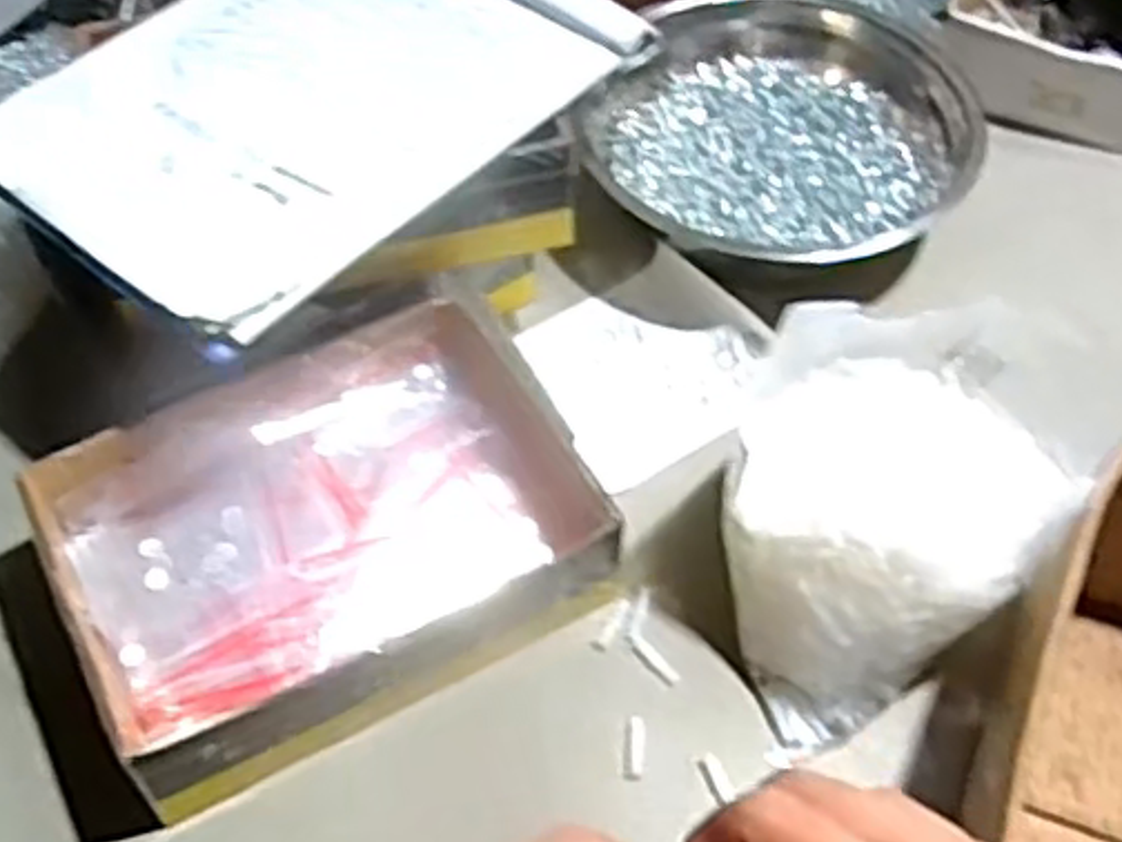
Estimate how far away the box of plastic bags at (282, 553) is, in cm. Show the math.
Endpoints: (76, 660), (560, 416)
Actual size ~ 27.6 cm
Apparent size = sqrt((560 - 76)**2 + (660 - 416)**2) = 542 px
Focal length ~ 1250 px
Depth = focal length * actual size / apparent size = 1250 * 27.6 / 542 = 63.7 cm
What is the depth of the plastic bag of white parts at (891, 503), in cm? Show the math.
Endpoints: (811, 305), (811, 755)
Actual size ~ 22.3 cm
Apparent size = 755 - 305 = 450 px
Depth = focal length * actual size / apparent size = 1250 * 22.3 / 450 = 61.9 cm
